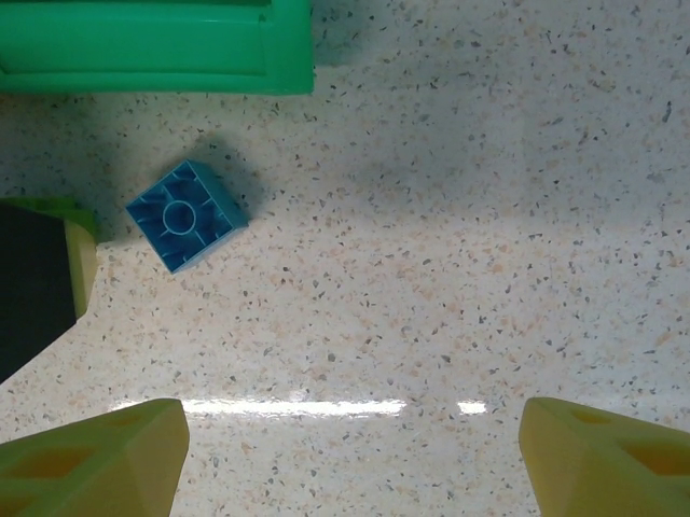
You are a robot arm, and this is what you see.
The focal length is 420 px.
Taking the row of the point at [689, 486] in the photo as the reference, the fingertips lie above it.
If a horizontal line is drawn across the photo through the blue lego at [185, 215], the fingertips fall below it.
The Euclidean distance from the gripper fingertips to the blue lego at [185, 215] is 113mm.
